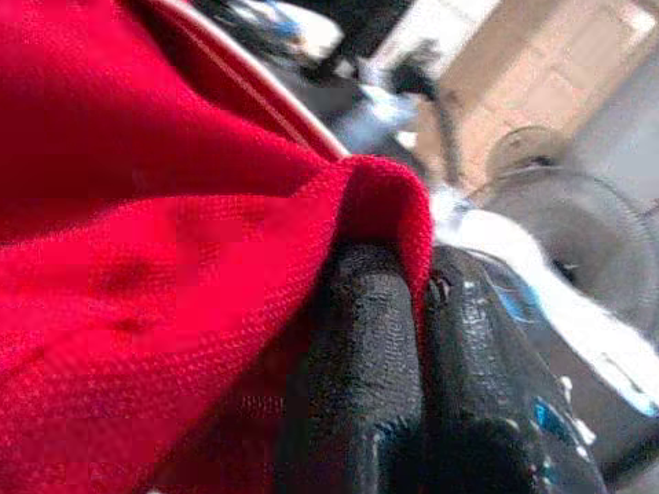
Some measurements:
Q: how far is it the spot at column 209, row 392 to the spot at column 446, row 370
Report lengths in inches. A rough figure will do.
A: Approximately 1 inch
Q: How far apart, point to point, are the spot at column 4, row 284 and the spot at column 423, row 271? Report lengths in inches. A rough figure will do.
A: Approximately 2 inches
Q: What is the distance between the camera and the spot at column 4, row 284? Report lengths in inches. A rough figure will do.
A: Approximately 3 inches
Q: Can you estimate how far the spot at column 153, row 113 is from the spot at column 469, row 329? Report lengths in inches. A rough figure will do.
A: Approximately 3 inches
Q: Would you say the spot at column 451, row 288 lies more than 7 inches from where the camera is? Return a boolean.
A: False
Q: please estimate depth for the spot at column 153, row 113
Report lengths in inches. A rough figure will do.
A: Approximately 4 inches
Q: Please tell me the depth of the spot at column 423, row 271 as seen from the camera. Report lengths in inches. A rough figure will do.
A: Approximately 3 inches
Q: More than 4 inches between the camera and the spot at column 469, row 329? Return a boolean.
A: False
